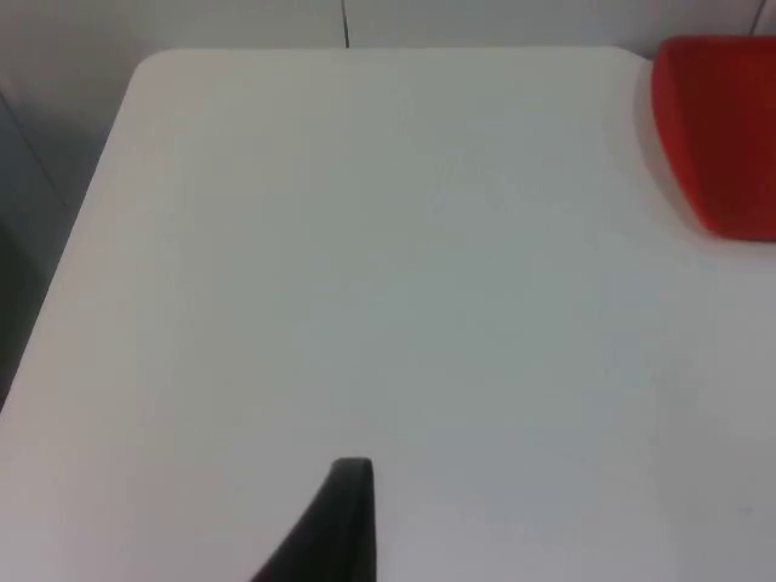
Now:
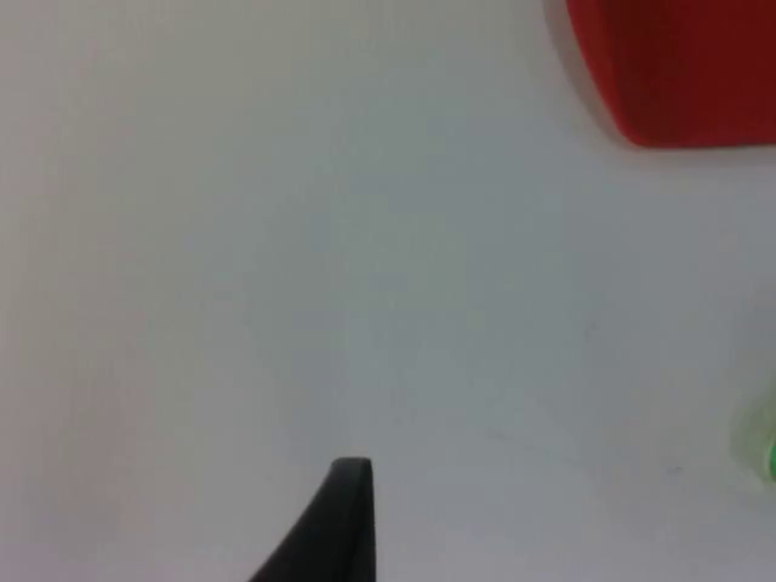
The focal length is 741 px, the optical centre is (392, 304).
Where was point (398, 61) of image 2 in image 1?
[507, 157]
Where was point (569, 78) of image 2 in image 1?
[656, 179]
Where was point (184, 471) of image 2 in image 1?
[293, 457]
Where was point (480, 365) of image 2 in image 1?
[561, 400]
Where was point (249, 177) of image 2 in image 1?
[373, 235]
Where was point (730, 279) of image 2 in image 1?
out of view
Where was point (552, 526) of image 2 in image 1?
[620, 546]
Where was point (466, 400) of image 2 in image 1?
[546, 428]
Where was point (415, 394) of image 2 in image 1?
[500, 418]
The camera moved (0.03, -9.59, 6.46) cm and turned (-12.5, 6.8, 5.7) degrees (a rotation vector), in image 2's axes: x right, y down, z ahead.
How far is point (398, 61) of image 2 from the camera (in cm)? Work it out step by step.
In image 1: (507, 157)
Lens distortion: small
Corrected for the turn = (507, 157) rotated by (12.5, -6.8, -5.7) degrees = (399, -26)
Parallax in y = -26 − 61 = -87 px
Pixels from centre = -26 − 304 = -330 px
Depth = (focal length × move down − pixels from centre × move ahead) ÷ parallax = (741 × (-9.59) − (-330) × 6.46) ÷ (-87) = (-7106.19 − (-2131.8)) ÷ (-87) = -4974.39 ÷ (-87) = 57.2 cm
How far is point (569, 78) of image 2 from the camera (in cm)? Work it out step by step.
In image 1: (656, 179)
Lens distortion: small
Corrected for the turn = (656, 179) rotated by (12.5, -6.8, -5.7) degrees = (552, -12)
Parallax in y = -12 − 78 = -90 px
Pixels from centre = -12 − 304 = -316 px
Depth = (focal length × move down − pixels from centre × move ahead) ÷ parallax = (741 × (-9.59) − (-316) × 6.46) ÷ (-90) = (-7106.19 − (-2041.36)) ÷ (-90) = -5064.83 ÷ (-90) = 56.3 cm
